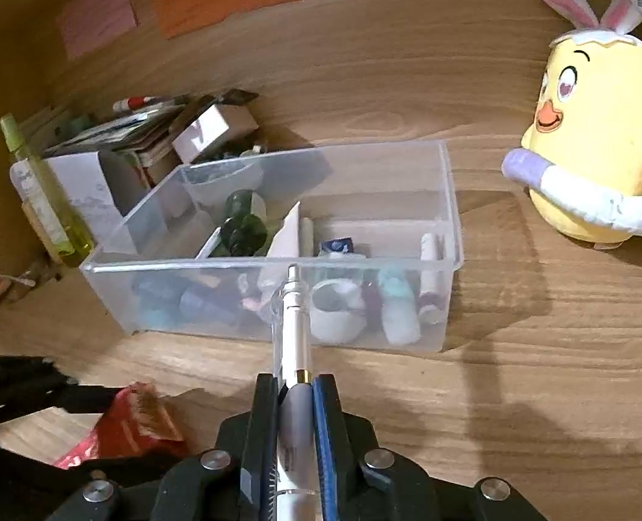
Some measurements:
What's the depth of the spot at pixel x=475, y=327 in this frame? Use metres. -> 0.23 m
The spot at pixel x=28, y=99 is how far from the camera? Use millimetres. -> 423 mm
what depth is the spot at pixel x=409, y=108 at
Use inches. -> 15 in
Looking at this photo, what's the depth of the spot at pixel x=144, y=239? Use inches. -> 12 in
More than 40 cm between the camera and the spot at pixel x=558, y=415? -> no
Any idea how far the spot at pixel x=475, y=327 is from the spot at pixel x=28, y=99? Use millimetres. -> 663 mm
